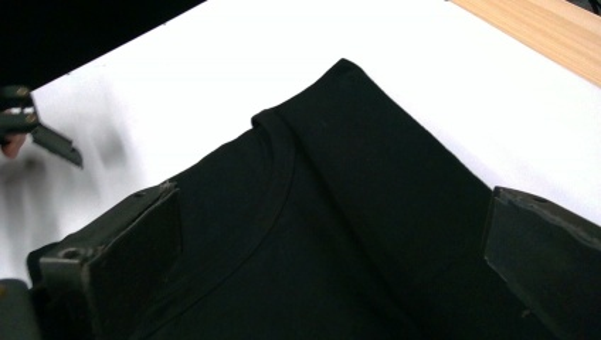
Query: Along the viewing direction, how far away is the spot at <528, 36>? Answer in a sentence.
Result: Looking through the camera, the spot at <528, 36> is about 293 millimetres away.
Query: Along the viewing direction, how far away is the spot at <491, 16>? Answer in a sentence.
Result: Looking through the camera, the spot at <491, 16> is about 312 millimetres away.
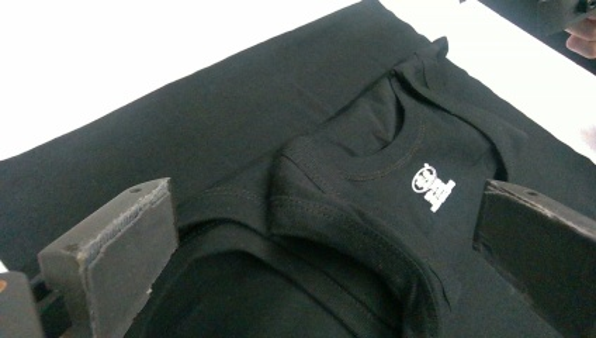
Query: Along the viewing direction, how far away is the spot at <422, 271>? Answer in a sentence.
Result: Looking through the camera, the spot at <422, 271> is about 133 millimetres away.
Query: Along the viewing direction, how far away is the spot at <345, 221>? Answer in a sentence.
Result: Looking through the camera, the spot at <345, 221> is about 136 millimetres away.
